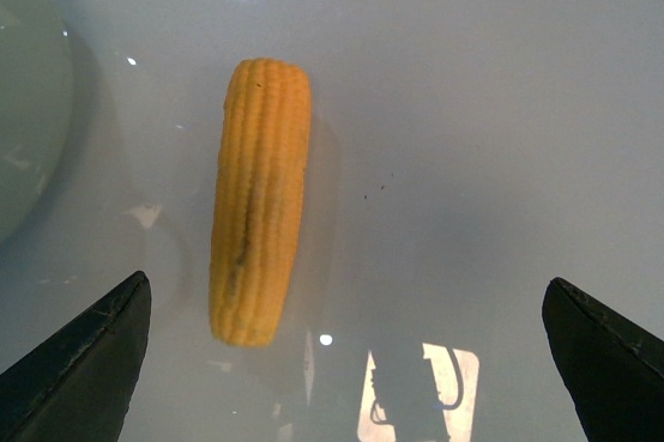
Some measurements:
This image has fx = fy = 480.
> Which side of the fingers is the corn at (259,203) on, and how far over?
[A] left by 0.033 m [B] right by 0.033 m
A
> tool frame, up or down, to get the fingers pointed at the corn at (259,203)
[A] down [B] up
A
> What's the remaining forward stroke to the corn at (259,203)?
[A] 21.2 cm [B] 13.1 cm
B
